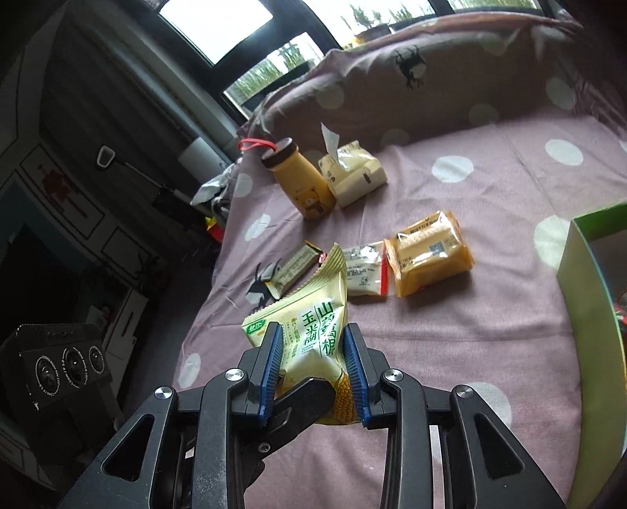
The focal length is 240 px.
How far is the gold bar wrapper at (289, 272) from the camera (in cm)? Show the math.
Physical span ≈ 9.3 cm
Endpoints: (270, 293), (315, 246)
Apparent span = √((315 - 270)² + (293 - 246)²) = 65 px
Distance = focal length · physical span / apparent span = 240 · 9.3 / 65 = 34.3 cm
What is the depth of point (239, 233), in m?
0.548
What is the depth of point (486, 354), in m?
0.148
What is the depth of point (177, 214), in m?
1.161
